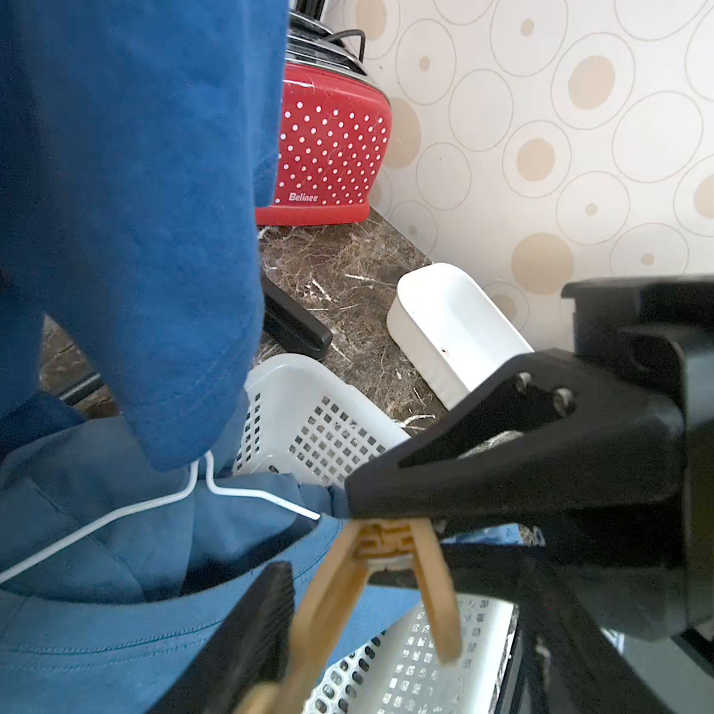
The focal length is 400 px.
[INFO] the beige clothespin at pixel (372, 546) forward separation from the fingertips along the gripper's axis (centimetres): 1
